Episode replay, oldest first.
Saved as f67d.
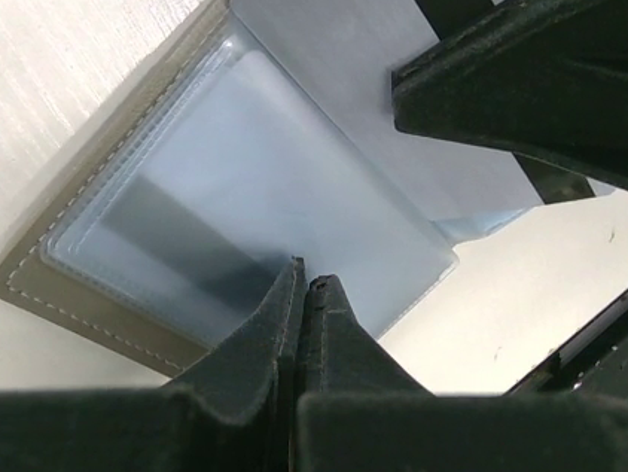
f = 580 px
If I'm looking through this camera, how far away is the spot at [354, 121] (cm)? About 13.5 cm.
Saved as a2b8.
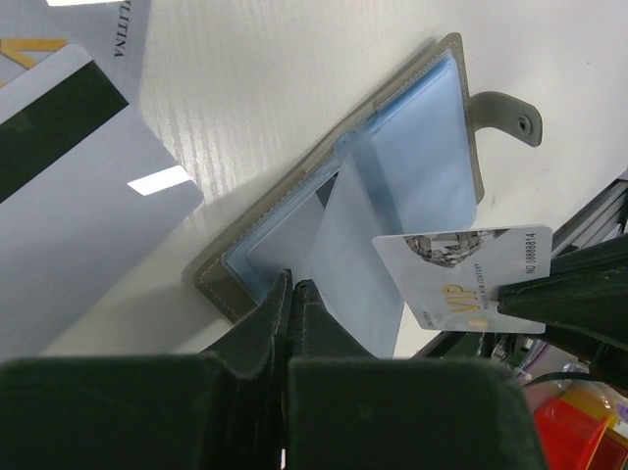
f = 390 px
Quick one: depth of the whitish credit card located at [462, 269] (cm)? About 13.5 cm.
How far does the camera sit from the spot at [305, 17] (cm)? About 13.2 cm.
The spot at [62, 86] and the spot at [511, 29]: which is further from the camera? The spot at [511, 29].
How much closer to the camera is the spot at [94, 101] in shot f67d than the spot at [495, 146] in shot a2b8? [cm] 13.1 cm.
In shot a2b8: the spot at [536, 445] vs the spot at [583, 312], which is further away The spot at [583, 312].
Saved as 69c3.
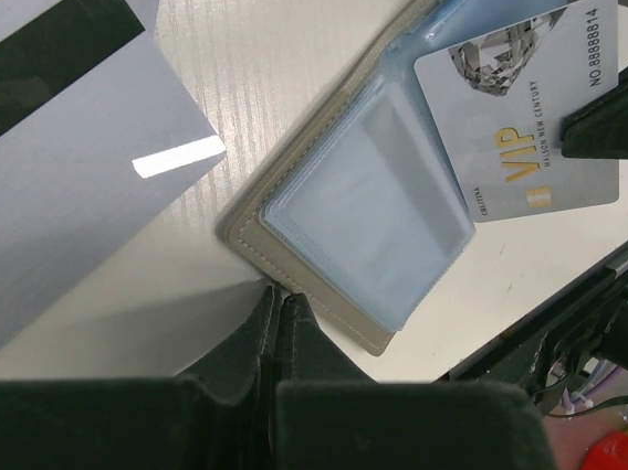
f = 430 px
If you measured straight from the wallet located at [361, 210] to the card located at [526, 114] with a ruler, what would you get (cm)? About 6.3 cm.
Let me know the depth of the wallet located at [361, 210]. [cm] About 15.0 cm.
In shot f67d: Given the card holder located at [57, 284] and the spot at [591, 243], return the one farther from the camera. The spot at [591, 243].
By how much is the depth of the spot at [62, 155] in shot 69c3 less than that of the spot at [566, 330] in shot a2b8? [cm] 27.2 cm.
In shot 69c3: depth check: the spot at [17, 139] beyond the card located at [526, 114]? No.
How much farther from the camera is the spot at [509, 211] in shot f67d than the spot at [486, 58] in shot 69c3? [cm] 2.5 cm.
